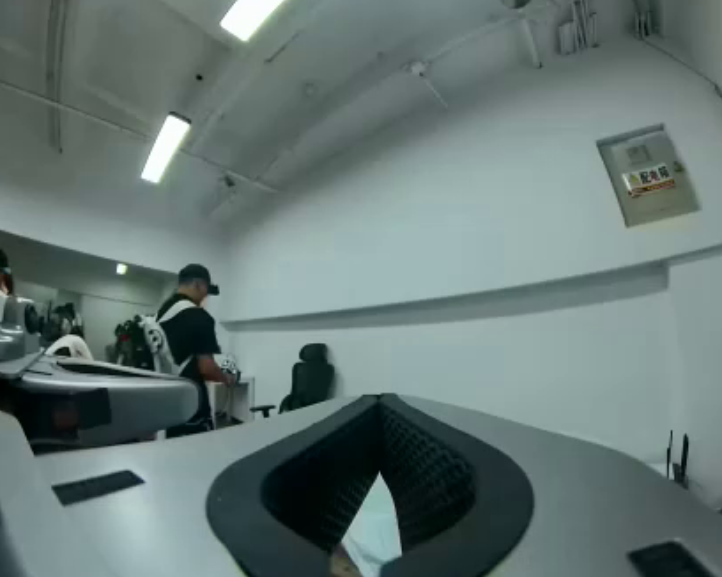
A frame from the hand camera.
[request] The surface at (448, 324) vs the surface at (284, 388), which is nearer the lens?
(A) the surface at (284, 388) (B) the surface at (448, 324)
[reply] B
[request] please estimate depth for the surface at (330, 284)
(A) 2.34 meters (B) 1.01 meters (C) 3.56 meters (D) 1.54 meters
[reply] A
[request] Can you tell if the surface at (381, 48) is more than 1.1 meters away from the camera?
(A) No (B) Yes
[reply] B
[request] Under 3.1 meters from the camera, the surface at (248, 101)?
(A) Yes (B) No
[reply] A
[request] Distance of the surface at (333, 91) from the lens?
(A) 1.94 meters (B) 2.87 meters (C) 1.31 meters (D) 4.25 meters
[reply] A
